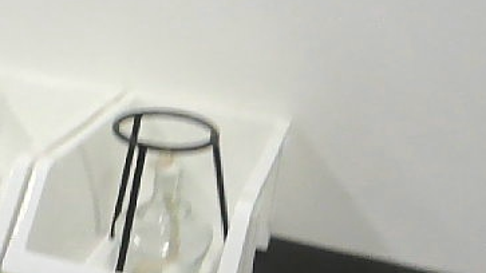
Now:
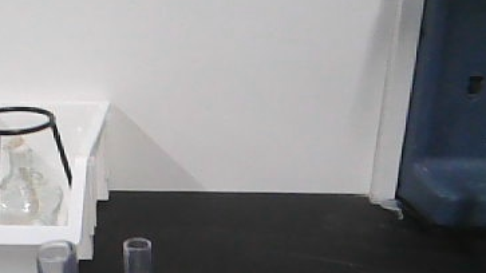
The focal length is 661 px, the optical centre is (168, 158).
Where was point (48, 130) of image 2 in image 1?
[208, 153]
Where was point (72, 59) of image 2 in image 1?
[252, 62]
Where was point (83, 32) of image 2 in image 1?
[272, 30]
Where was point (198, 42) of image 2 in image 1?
[427, 61]
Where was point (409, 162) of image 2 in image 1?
out of view
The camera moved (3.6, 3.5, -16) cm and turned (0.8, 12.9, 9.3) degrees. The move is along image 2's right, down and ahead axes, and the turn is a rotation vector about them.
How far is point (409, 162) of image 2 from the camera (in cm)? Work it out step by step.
In image 1: out of view, so can't triangulate
Depth ≈ 75.2 cm
